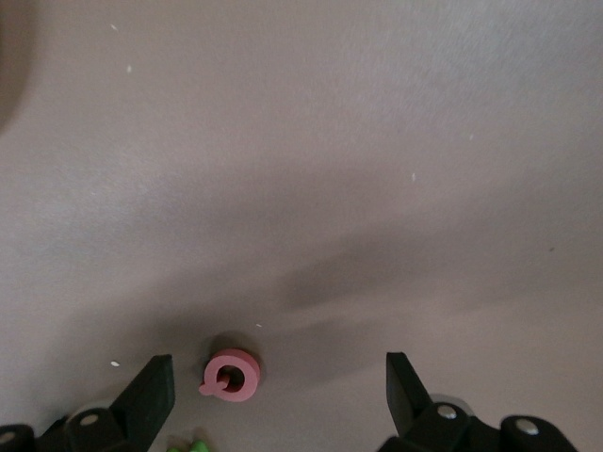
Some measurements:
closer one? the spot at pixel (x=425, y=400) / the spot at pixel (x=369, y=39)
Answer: The spot at pixel (x=425, y=400) is closer to the camera.
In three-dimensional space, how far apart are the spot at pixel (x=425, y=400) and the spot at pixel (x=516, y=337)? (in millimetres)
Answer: Straight line: 120 mm.
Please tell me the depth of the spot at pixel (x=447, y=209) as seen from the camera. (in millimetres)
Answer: Its depth is about 188 mm.
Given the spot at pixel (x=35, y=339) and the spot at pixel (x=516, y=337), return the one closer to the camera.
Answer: The closer one is the spot at pixel (x=516, y=337).
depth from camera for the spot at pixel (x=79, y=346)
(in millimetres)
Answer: The spot at pixel (x=79, y=346) sits about 231 mm away.
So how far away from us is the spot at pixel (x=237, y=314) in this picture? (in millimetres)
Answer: It's about 215 mm away.
